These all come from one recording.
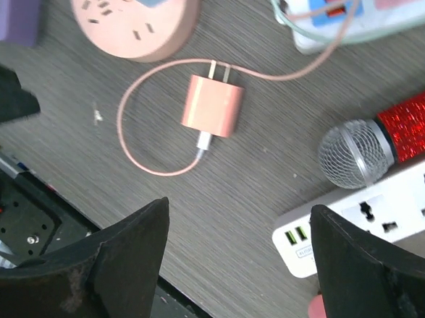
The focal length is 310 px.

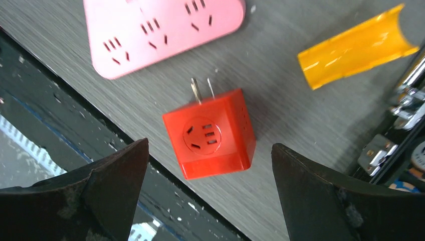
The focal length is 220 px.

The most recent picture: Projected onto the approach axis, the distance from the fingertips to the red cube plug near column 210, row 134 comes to 0.6 inches.
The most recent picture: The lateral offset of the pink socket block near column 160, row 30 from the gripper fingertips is 1.6 inches left.
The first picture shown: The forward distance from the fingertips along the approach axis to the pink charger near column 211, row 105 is 4.7 inches.
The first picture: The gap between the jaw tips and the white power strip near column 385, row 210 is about 5.5 inches.
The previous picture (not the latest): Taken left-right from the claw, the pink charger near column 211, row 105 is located 0.9 inches left.
